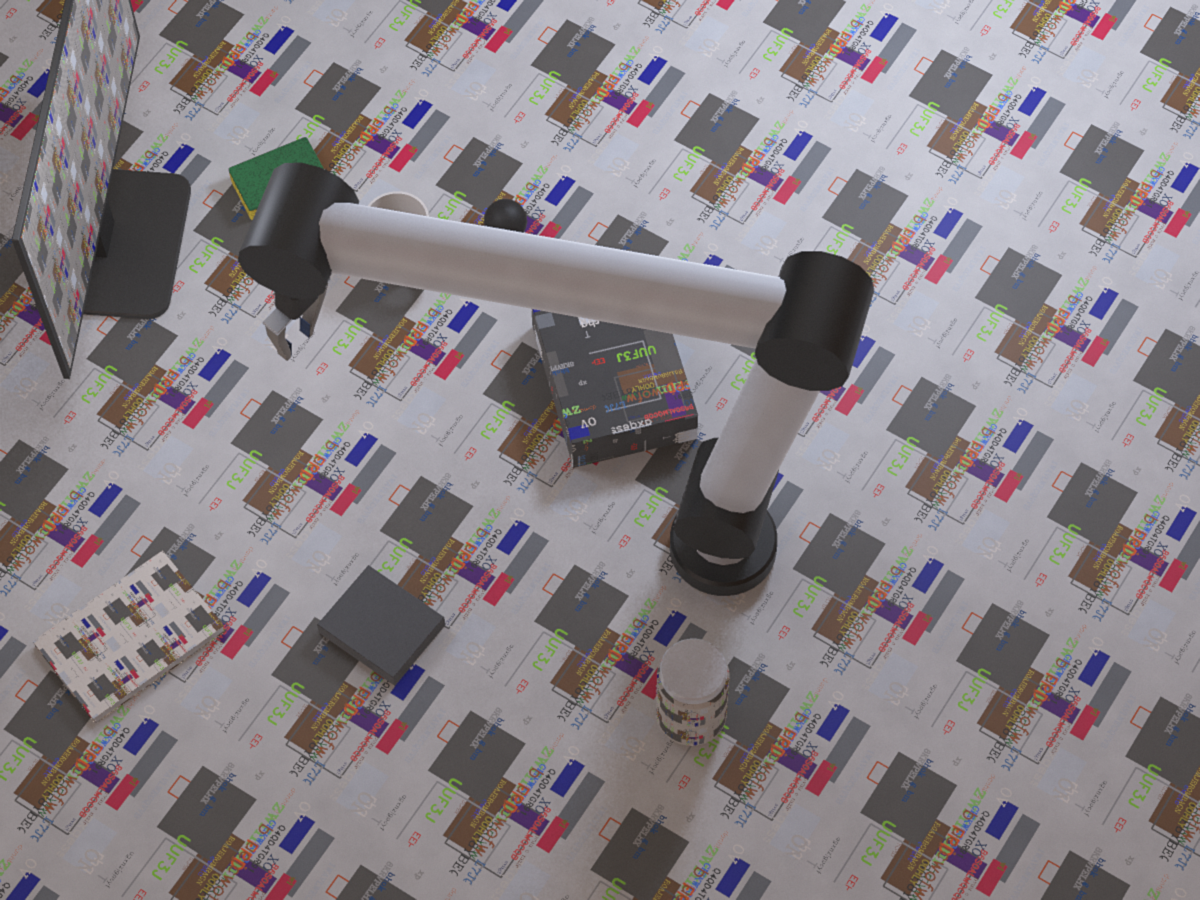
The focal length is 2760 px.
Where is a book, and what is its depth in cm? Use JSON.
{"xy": [129, 636], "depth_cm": 331.6}
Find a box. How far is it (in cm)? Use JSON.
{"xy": [381, 625], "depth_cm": 330.9}
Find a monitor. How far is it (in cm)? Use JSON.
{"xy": [88, 204], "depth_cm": 341.2}
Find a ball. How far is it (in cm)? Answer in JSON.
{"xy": [506, 216], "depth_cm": 354.3}
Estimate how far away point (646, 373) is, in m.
3.422
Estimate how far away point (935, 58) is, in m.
3.717
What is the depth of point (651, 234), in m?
3.592
